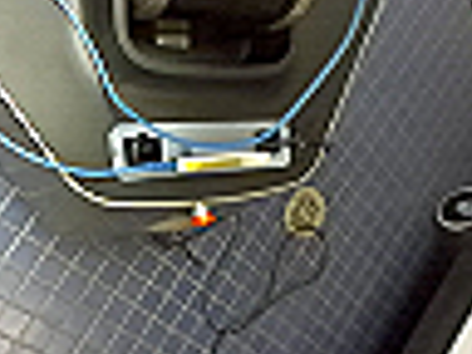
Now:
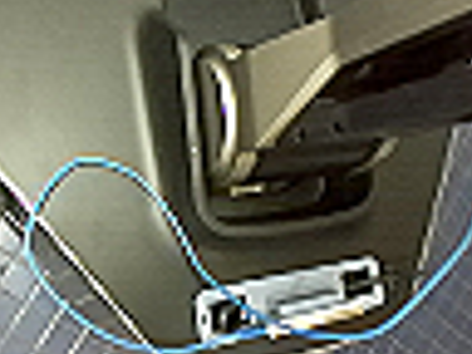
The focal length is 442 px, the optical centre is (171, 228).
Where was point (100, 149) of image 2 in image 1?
out of view
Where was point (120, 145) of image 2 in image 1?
out of view
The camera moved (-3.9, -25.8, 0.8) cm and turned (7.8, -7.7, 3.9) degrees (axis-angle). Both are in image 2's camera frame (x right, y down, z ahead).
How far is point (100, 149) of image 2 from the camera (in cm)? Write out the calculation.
In image 1: out of view, so can't triangulate
Depth by eye ~ 40.8 cm
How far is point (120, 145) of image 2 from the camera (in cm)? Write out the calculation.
In image 1: out of view, so can't triangulate
Depth by eye ~ 41.3 cm
